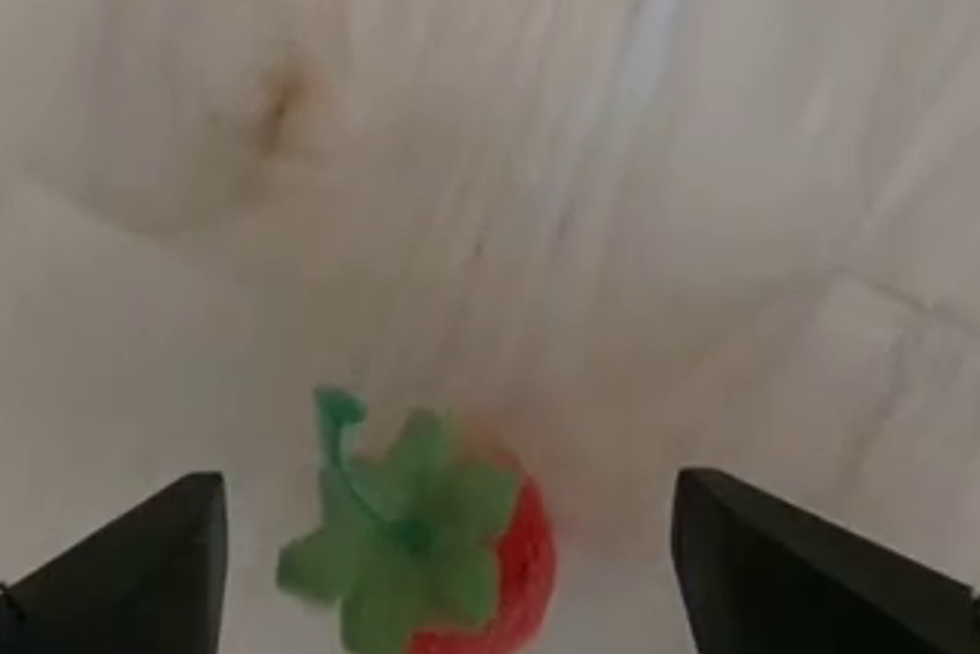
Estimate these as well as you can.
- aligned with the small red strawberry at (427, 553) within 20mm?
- yes
